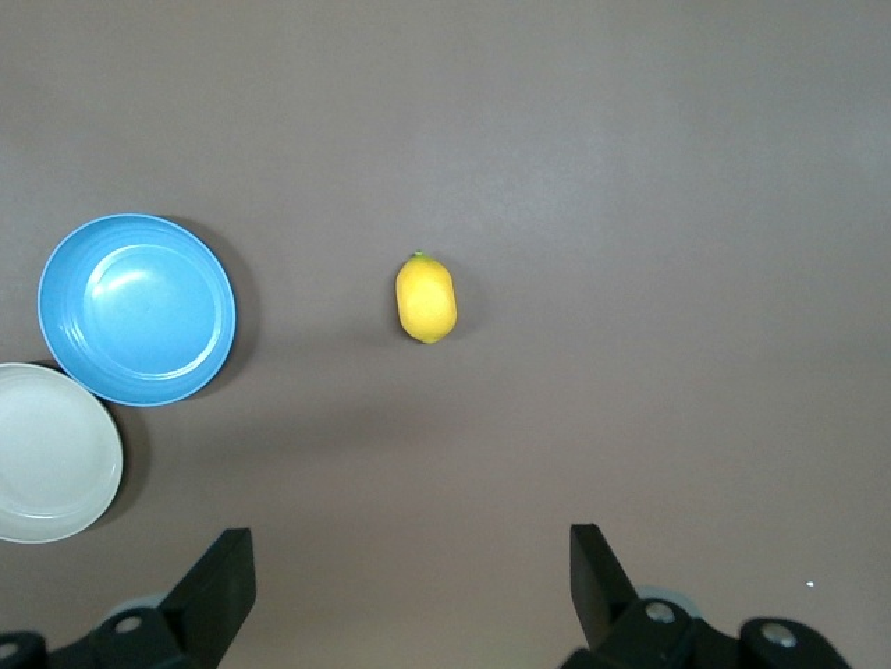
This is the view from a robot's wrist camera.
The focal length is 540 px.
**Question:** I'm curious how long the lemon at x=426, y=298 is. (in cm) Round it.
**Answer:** 9

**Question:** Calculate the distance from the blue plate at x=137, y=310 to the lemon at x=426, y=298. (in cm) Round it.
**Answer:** 31

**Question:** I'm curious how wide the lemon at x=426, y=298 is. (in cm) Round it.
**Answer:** 6

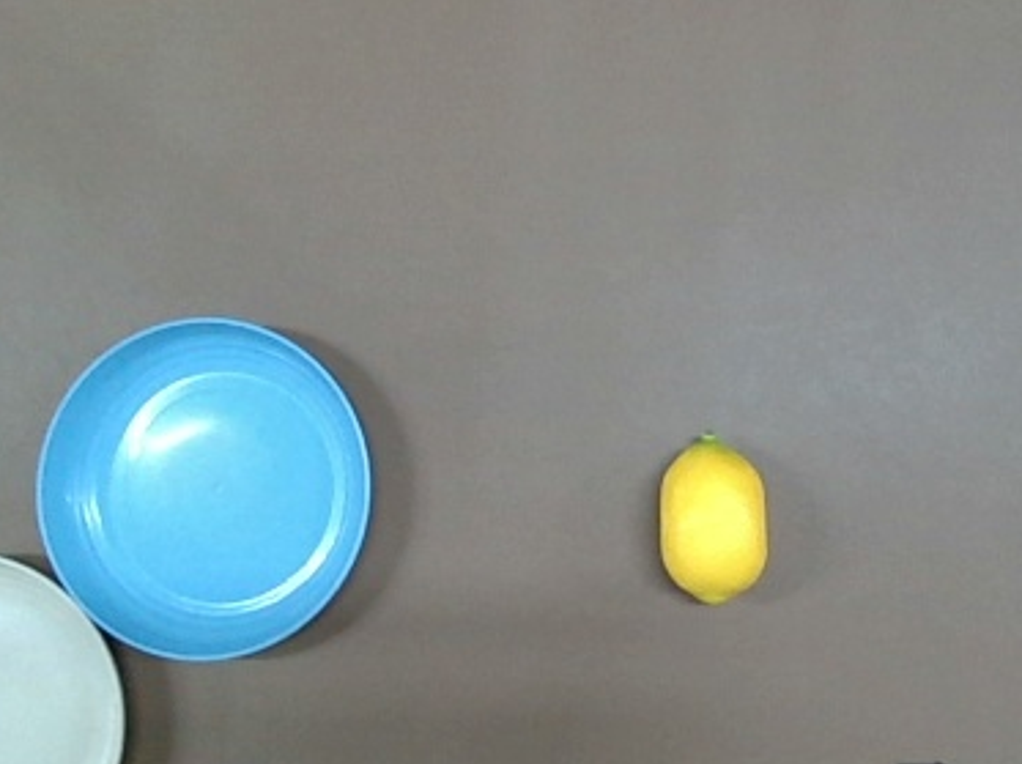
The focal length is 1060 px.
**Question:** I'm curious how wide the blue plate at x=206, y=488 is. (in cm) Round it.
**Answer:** 19

